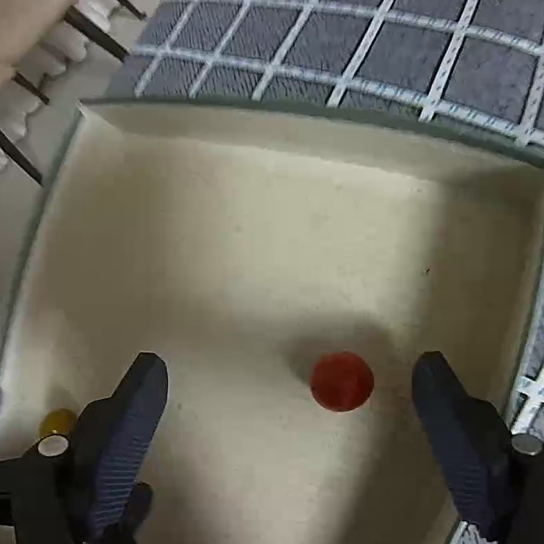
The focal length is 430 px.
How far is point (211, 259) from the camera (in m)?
0.17
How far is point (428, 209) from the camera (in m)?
0.14
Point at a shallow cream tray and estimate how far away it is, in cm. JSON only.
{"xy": [298, 139], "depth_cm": 15.6}
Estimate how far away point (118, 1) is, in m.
1.06
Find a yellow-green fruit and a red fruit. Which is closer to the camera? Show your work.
Yellow-green fruit: at (57, 422), depth ≈ 17.6 cm
Red fruit: at (341, 381), depth ≈ 12.8 cm
Comparison: 12.8 < 17.6
Closer: red fruit
